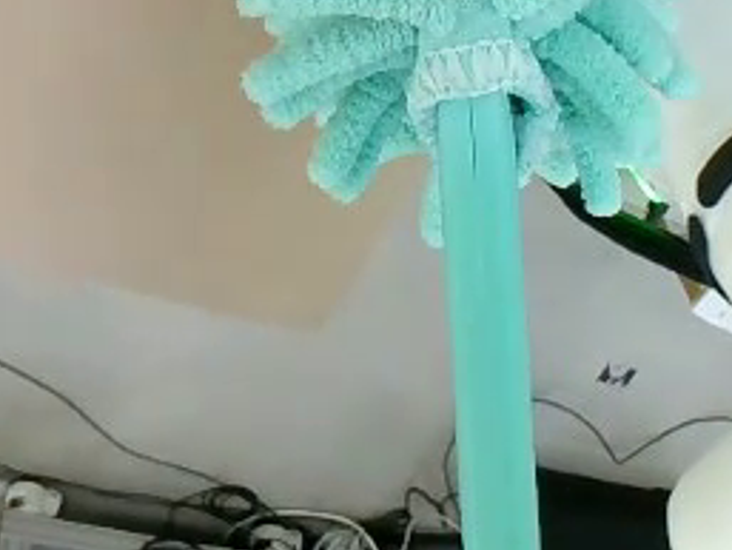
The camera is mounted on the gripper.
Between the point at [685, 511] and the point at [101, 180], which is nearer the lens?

point at [685, 511]

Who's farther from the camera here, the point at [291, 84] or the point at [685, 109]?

point at [685, 109]

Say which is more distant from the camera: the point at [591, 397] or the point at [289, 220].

point at [591, 397]

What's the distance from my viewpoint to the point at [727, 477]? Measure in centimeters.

39.1

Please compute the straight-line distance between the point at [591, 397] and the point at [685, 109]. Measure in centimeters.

148.0

